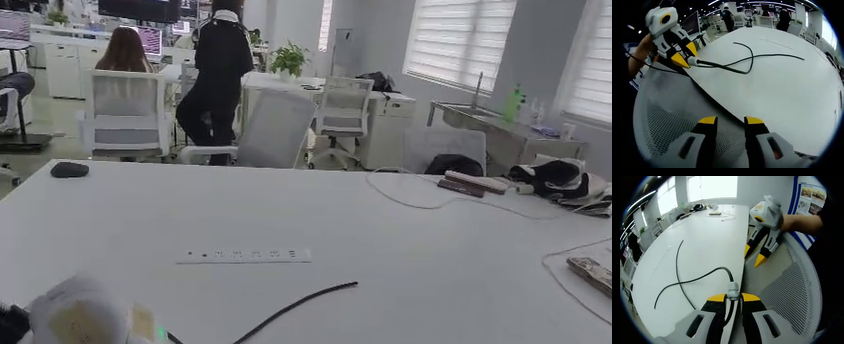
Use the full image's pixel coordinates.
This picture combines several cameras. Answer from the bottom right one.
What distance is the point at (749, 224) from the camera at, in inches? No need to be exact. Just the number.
83
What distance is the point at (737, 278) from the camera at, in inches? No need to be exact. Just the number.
12
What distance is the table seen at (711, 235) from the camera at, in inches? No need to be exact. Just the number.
20
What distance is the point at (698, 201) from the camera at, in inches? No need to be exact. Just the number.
64
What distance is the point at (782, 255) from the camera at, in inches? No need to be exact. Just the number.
7
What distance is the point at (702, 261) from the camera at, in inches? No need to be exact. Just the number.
14
